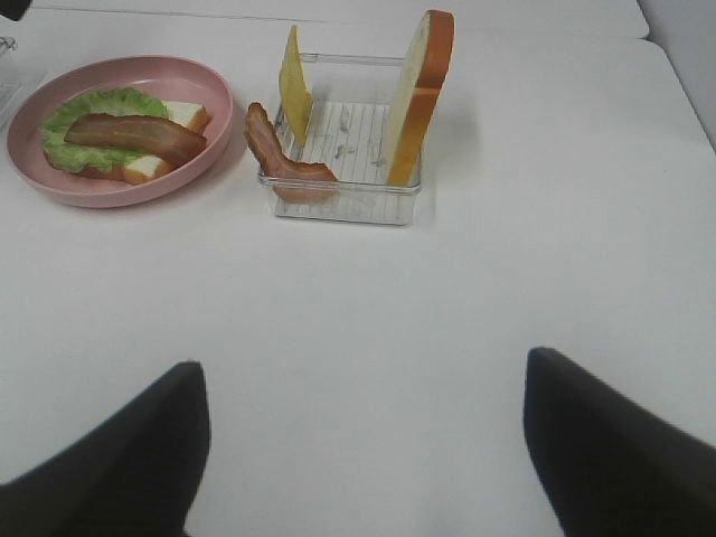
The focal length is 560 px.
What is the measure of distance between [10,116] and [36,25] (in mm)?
183

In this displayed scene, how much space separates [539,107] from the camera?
22.99 inches

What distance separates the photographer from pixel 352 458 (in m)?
0.35

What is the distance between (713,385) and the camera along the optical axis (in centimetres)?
38.2

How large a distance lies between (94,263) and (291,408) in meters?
0.21

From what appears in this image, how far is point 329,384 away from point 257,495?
0.08 metres

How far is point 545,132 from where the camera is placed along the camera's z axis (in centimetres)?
55.8

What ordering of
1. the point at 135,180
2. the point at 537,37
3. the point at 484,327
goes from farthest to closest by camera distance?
1. the point at 537,37
2. the point at 135,180
3. the point at 484,327

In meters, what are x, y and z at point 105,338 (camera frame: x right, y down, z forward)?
(-0.181, 0.065, 0.405)

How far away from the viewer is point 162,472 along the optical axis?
94mm

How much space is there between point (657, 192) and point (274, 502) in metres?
0.41

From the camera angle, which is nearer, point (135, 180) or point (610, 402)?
point (610, 402)

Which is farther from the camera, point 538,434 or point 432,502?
point 432,502

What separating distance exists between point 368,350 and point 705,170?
0.37 meters

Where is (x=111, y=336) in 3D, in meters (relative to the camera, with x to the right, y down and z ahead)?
(-0.178, 0.063, 0.406)

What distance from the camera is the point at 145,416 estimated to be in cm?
9.2

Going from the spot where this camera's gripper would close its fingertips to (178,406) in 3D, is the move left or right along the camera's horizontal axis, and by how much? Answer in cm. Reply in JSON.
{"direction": "left", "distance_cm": 3.2}

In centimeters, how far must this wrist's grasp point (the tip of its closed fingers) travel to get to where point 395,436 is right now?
25.4

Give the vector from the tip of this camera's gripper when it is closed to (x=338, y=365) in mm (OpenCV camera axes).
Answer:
(-14, 51, 270)

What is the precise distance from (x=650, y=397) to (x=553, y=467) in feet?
1.04

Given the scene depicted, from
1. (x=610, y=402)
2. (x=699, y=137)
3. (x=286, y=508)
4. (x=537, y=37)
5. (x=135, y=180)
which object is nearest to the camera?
(x=610, y=402)

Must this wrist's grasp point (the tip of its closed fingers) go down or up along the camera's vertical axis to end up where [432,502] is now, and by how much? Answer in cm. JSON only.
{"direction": "down", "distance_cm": 11.9}

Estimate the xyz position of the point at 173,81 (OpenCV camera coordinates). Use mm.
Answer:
(-194, -176, 593)

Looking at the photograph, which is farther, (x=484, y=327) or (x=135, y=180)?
(x=135, y=180)

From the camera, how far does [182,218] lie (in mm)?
483

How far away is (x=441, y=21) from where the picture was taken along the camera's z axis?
0.42 m

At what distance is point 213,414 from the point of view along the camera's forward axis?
36.7 centimetres
